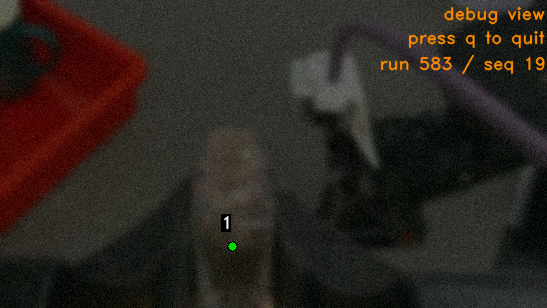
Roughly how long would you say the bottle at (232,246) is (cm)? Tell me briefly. 4.6 centimeters, roughly.
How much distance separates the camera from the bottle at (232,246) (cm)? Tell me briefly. 10.4 centimeters, roughly.
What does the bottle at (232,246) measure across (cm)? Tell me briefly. Close to 2.0 centimeters.
